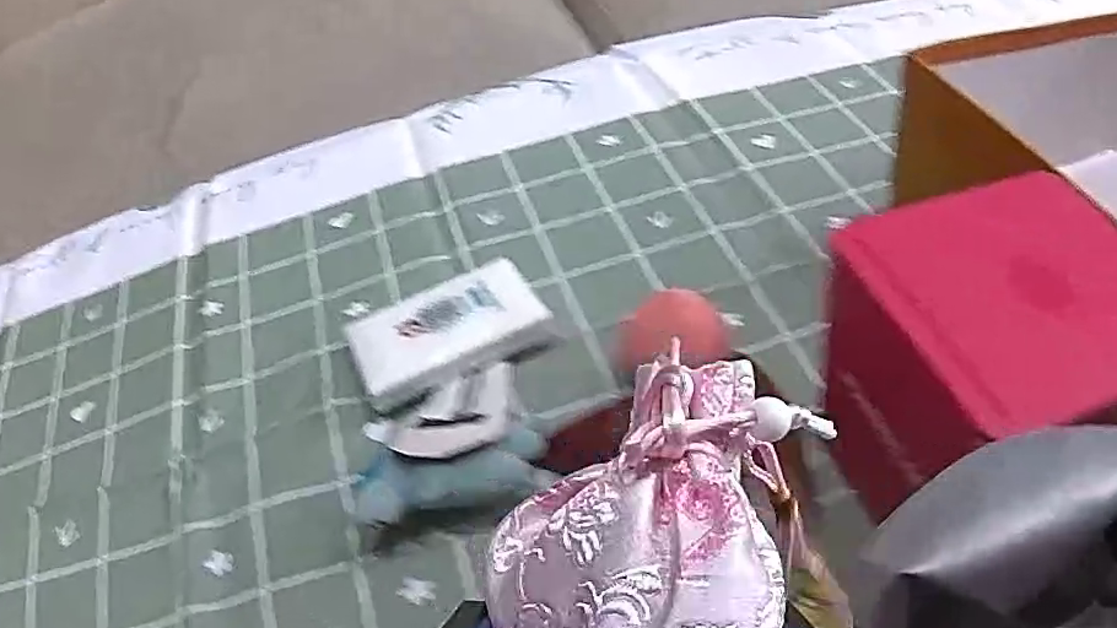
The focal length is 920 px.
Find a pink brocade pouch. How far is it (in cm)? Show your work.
Location: (635, 580)
Edge pixels: (486, 581), (783, 581)
Size in pixels = 783 − 486 = 297 px
Real size ≈ 4.7 cm
Depth = focal length × real size / size in pixels = 920 × 4.7 / 297 = 14.6 cm
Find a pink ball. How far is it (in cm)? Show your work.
Location: (669, 314)
Edge pixels: (616, 339), (725, 319)
Size in pixels = √((725 − 616)² + (339 − 319)²) = 111 px
Real size ≈ 5.1 cm
Depth = focal length × real size / size in pixels = 920 × 5.1 / 111 = 42.3 cm
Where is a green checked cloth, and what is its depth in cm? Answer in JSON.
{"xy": [103, 492], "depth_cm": 42.7}
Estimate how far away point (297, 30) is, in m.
0.762
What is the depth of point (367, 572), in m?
0.385
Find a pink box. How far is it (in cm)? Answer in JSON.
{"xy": [997, 309], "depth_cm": 29.7}
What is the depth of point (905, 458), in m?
0.328
